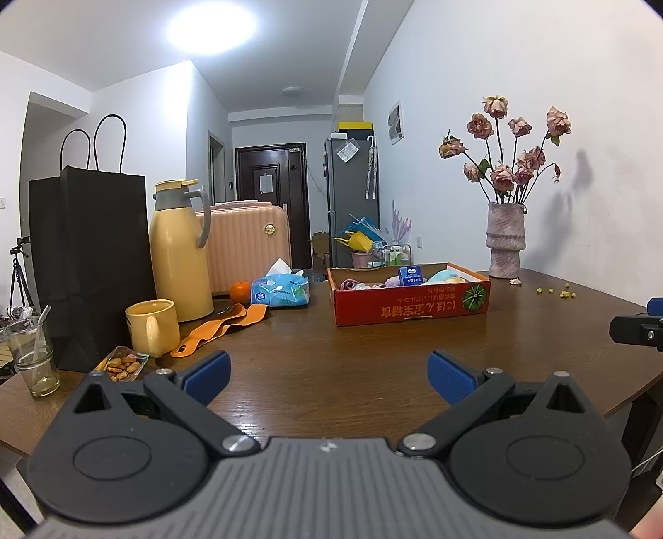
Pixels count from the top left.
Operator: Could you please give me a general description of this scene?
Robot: A dark gripper reaches toward a brown wooden table in a white-walled home. The table holds an assortment of everyday items, including containers, a bag and flowers. A dark door and a grey fridge can be seen in the background.
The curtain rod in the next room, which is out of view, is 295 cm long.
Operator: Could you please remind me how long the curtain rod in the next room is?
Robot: 295 cm
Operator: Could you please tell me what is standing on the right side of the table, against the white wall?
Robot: It is a pinkish vase holding dried-looking pink flowers.
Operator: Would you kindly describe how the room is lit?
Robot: The room is brightly lit, with a glowing white light on the ceiling.
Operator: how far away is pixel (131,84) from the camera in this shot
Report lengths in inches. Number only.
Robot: 94.7
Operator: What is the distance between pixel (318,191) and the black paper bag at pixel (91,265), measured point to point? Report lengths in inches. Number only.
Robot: 190.9
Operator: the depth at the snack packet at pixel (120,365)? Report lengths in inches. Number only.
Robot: 14.9
